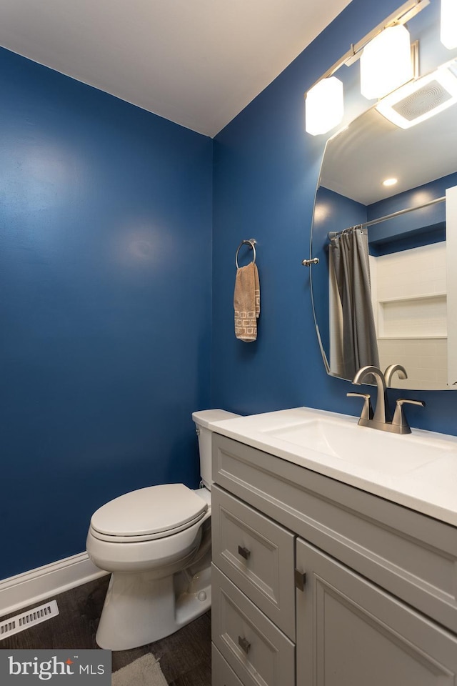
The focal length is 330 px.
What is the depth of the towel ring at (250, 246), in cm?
172.0
